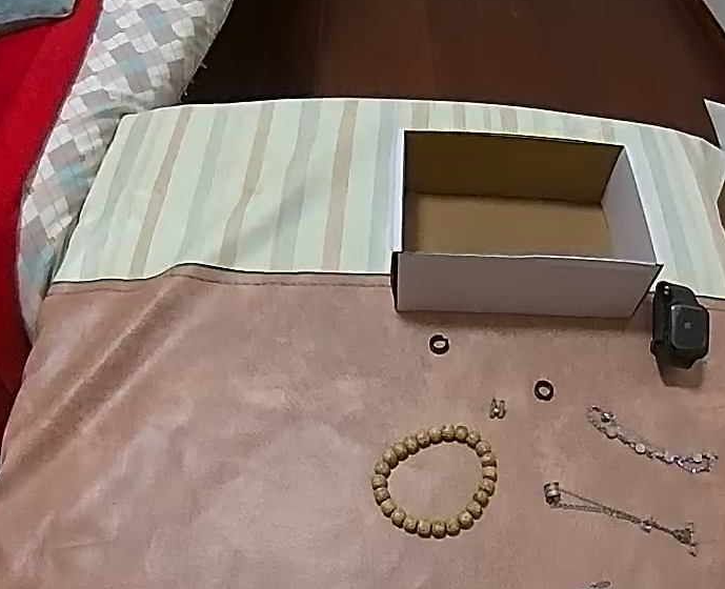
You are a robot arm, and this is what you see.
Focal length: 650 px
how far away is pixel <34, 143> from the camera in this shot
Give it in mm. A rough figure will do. 532
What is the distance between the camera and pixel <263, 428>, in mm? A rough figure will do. 420
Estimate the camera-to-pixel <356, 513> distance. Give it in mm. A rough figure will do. 385
